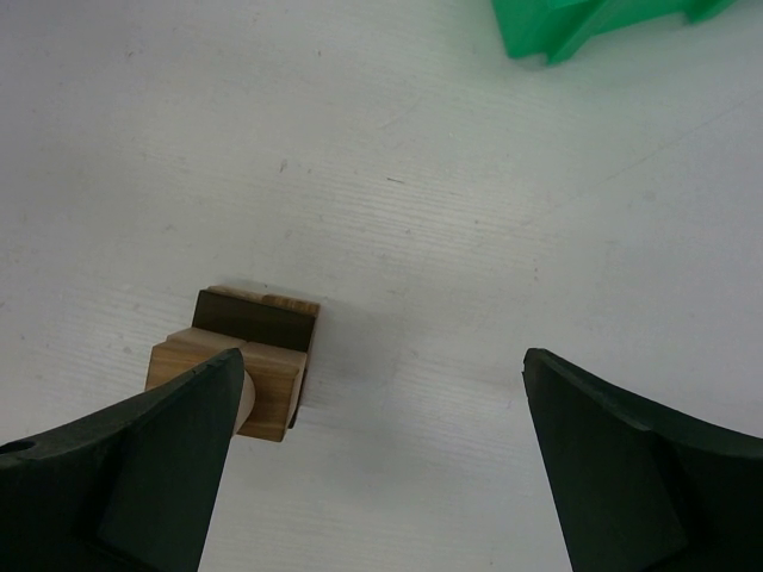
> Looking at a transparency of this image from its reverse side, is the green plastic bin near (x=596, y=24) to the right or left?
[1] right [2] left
2
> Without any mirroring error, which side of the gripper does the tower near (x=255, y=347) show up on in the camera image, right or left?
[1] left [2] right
1
